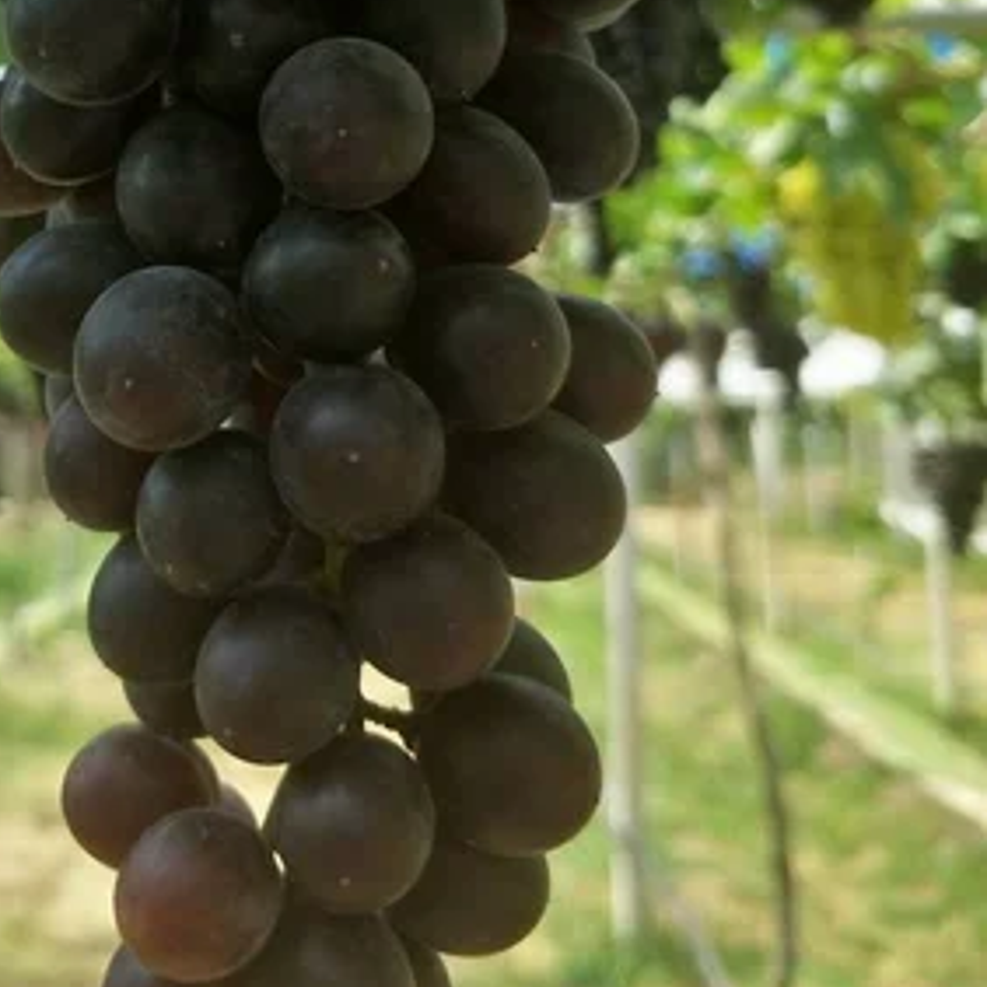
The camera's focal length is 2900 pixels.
The single grape near (162, 358) — depth?

353 mm

From this photo, how wide is the single grape near (162, 358)?

23 mm

